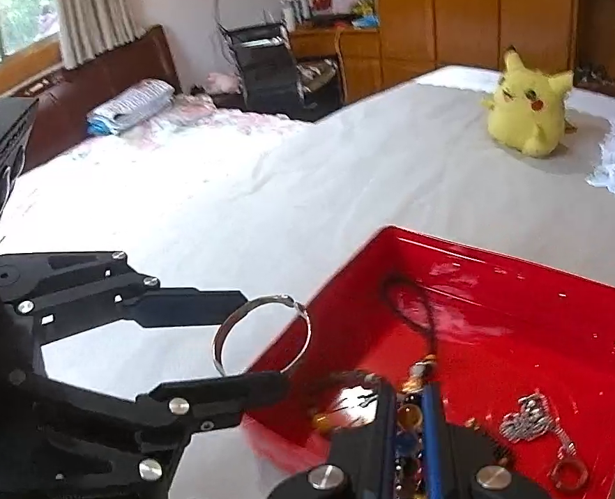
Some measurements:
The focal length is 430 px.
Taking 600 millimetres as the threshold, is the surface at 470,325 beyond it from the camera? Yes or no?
No

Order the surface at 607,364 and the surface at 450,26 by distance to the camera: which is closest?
The surface at 607,364

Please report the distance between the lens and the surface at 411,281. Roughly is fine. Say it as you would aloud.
Four hundred nineteen millimetres

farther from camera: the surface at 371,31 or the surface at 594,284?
The surface at 371,31

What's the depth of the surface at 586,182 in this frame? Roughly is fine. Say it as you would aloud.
Five hundred eighteen millimetres

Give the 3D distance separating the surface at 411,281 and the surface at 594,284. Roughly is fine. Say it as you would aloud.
One hundred eighty-three millimetres

